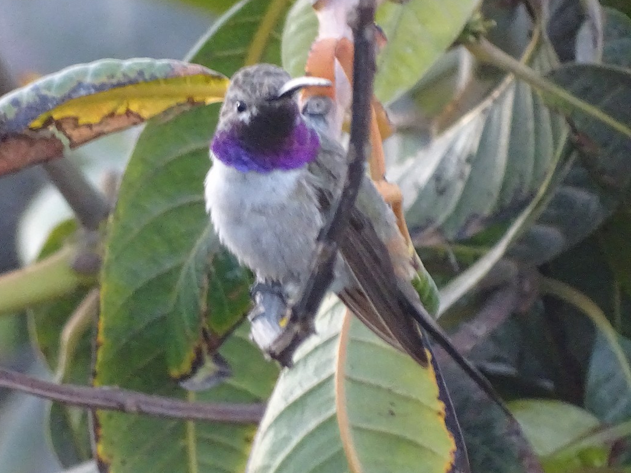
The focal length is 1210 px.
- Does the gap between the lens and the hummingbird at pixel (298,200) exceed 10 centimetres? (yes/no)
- yes
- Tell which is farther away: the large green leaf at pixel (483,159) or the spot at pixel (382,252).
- The large green leaf at pixel (483,159) lies farther out.
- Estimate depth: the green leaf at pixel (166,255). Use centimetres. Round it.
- The camera is 24 centimetres from the green leaf at pixel (166,255).
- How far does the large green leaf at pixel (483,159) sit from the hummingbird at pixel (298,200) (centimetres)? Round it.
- roughly 5 centimetres
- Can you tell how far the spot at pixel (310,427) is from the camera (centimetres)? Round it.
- 21 centimetres from the camera.
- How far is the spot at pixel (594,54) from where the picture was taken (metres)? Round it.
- The depth is 0.24 metres.
